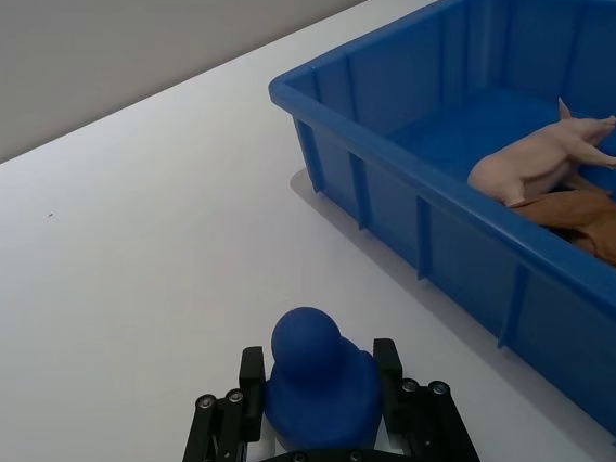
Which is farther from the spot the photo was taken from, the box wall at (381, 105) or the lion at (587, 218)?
My answer is the box wall.
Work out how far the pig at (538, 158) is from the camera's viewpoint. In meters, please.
Estimated at 0.201 m.
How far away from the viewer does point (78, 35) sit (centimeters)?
Looks like 38.0 cm.
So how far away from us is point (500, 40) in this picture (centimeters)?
Estimated at 28.5 cm.
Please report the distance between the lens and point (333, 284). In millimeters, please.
Depth: 215 mm.
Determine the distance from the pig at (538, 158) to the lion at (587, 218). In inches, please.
1.9 in or so.
